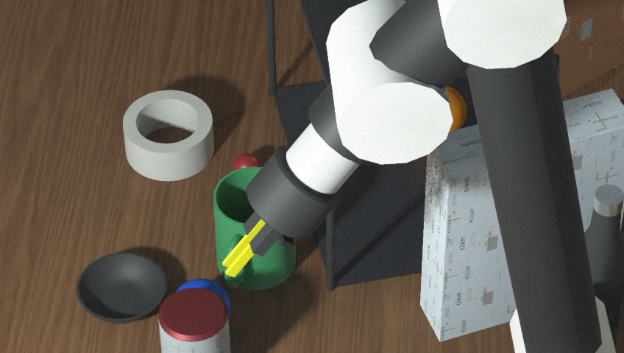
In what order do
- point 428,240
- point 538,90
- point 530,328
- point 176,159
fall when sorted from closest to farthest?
point 538,90
point 530,328
point 428,240
point 176,159

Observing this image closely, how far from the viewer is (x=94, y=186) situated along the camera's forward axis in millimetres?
2464

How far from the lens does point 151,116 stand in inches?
98.75

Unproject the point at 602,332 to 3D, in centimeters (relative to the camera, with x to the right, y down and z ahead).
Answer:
(29.7, 15.9, 211.3)

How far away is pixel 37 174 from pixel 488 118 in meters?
0.811

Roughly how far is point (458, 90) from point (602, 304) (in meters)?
0.488

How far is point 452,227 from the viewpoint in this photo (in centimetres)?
216.1

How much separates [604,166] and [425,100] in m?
0.420

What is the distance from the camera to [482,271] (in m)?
2.231

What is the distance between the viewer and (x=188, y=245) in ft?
7.866

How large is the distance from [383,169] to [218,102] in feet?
0.774

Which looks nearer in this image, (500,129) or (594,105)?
(500,129)

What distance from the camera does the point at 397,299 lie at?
2338mm

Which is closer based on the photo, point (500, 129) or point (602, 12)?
point (500, 129)

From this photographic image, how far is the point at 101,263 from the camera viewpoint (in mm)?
2346

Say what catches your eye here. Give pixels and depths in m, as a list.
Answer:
- bowl (121, 287): 2.348 m

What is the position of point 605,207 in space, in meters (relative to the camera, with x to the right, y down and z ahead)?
(0.302, 0.032, 2.124)

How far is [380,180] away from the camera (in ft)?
8.058
